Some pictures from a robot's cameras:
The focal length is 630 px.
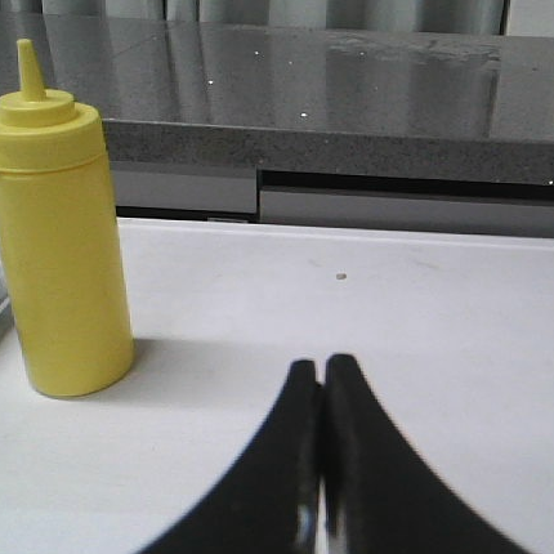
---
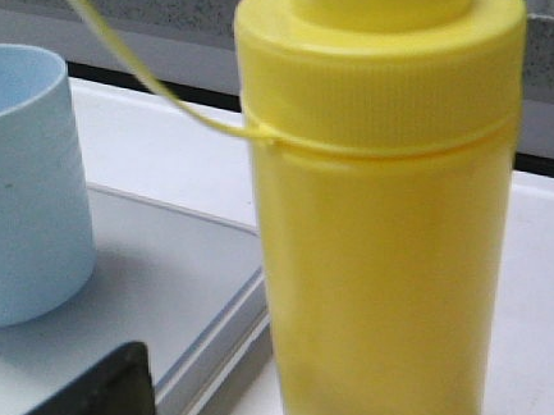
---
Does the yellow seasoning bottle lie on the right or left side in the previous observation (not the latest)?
left

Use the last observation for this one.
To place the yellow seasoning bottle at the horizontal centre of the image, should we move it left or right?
left

